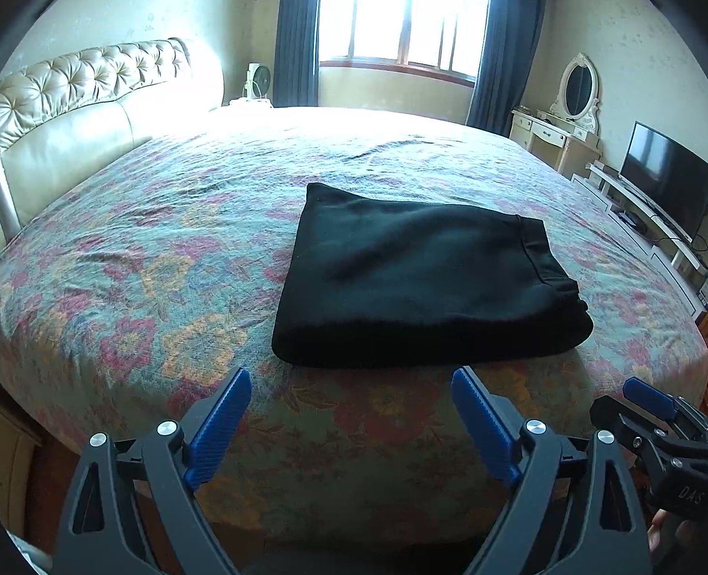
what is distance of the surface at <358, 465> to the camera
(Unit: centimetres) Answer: 15.5 centimetres
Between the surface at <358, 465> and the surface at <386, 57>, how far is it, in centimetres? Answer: 347.0 centimetres
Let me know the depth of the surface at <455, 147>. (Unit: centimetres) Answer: 84.4 centimetres
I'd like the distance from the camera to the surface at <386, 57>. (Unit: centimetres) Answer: 231.1 centimetres
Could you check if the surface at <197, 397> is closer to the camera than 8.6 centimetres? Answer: no
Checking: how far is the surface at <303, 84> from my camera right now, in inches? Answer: 91.7 inches
